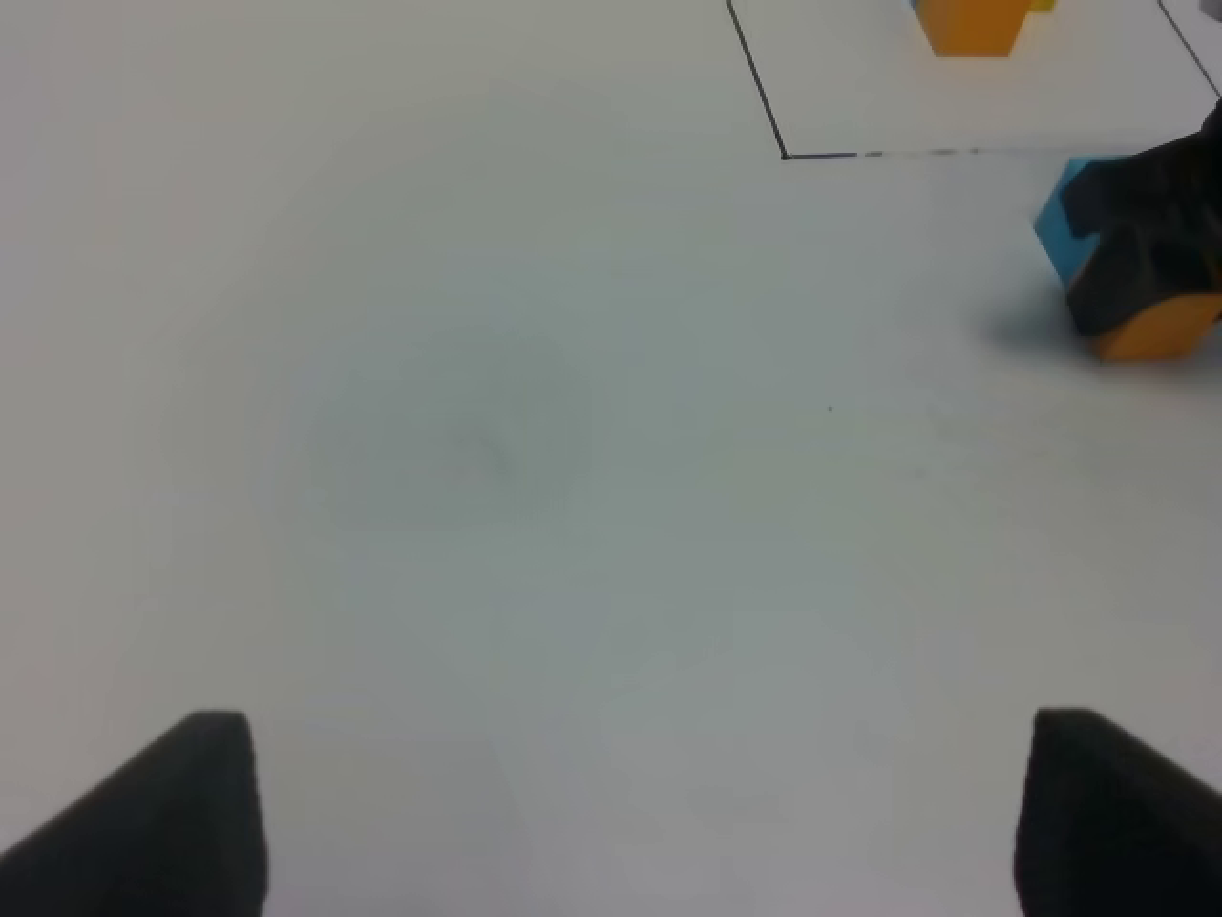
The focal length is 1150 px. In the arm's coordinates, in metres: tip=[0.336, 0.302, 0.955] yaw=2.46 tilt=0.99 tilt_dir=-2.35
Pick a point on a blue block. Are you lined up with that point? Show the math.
Blue block: pixel (1058, 228)
Where the gripper would land if it went straight down: below the image
Gap right in the image ≈ 0.218 m
Gap up in the image ≈ 0.315 m
Image right, in the arm's axes = (cos(yaw), sin(yaw)) = (cos(2.46), sin(2.46)) = (-0.777, 0.630)
Image up, in the arm's axes = (-sin(yaw), cos(yaw)) = (-0.630, -0.777)
Move = gap right · image right + gap up · image up = 0.218 · (-0.777, 0.630) + 0.315 · (-0.630, -0.777) = (-0.368, -0.107) m
Goal = tip + move = (0.336, 0.302) + (-0.368, -0.107) = (-0.032, 0.195) m
Length of the move = √((-0.368)² + (-0.107)²) = 0.383 m
Lined up (within 0.02 m)? 0.383 ≥ 0.02, so no
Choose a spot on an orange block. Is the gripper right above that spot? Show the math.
Orange block: pixel (1163, 335)
Where the gripper would land if it went straight down: below the image
Gap right in the image ≈ 0.248 m
Gap up in the image ≈ 0.256 m
Image right, in the arm's axes = (cos(yaw), sin(yaw)) = (cos(2.46), sin(2.46)) = (-0.777, 0.630)
Image up, in the arm's axes = (-sin(yaw), cos(yaw)) = (-0.630, -0.777)
Move = gap right · image right + gap up · image up = 0.248 · (-0.777, 0.630) + 0.256 · (-0.630, -0.777) = (-0.354, -0.043) m
Goal = tip + move = (0.336, 0.302) + (-0.354, -0.043) = (-0.018, 0.259) m
Length of the move = √((-0.354)² + (-0.043)²) = 0.357 m
Lined up (within 0.02 m)? 0.357 ≥ 0.02, so no
